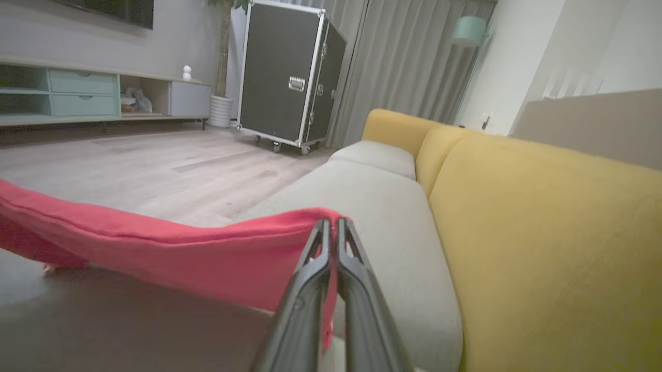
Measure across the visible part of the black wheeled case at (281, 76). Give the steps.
Actual size ≈ 103.4 cm
Endpoints: (242, 72), (337, 82)
Size in pixels = √((337 - 242)² + (82 - 72)²) = 96 px
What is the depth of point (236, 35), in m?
3.106
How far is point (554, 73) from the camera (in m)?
1.201
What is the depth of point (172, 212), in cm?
119.4
